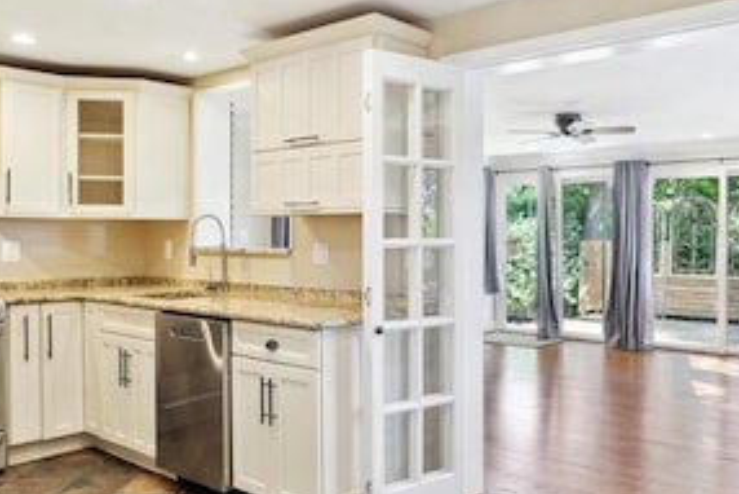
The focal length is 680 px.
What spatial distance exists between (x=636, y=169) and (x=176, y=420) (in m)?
5.64

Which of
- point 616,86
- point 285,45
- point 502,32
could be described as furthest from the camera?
point 616,86

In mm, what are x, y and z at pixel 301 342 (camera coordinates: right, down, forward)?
(-249, 406, 3062)

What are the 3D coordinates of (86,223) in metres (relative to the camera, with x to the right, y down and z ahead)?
(-1.79, -0.16, 5.16)

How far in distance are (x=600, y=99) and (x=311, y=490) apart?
135 inches

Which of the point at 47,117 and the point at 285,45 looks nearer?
the point at 285,45

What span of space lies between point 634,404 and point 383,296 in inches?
117

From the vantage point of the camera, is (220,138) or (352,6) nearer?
(352,6)

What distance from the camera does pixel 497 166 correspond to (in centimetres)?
868

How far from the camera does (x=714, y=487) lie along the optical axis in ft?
10.4

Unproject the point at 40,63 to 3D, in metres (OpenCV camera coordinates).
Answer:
(-1.92, -1.14, 4.78)

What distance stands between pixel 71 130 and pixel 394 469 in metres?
3.07

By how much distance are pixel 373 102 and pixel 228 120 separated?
2304 millimetres

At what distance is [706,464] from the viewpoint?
3.51 m

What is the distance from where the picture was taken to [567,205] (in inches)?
325

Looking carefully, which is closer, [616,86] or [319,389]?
[319,389]

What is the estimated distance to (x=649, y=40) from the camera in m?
2.45

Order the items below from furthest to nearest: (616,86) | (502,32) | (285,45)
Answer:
(616,86) → (285,45) → (502,32)

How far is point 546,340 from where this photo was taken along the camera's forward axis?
8083mm

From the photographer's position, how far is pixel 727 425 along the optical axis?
4224mm

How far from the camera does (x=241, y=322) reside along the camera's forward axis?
11.0ft

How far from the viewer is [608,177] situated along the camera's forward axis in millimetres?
7786

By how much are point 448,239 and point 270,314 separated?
2.88 ft
